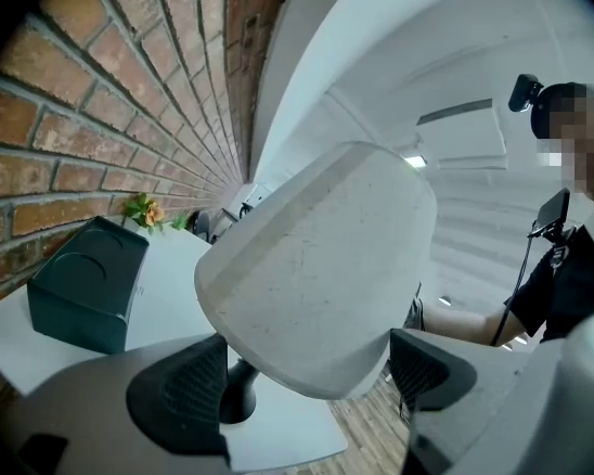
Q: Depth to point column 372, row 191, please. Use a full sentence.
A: Looking through the camera, point column 372, row 191 is about 116mm away.
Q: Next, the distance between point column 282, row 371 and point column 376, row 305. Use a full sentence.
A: Measured point to point, point column 282, row 371 and point column 376, row 305 are 73mm apart.
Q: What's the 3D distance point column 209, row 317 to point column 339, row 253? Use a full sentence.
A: The estimated distance from point column 339, row 253 to point column 209, row 317 is 91mm.
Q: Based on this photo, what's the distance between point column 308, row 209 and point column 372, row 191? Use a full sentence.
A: A straight line from point column 308, row 209 to point column 372, row 191 would be 53mm long.
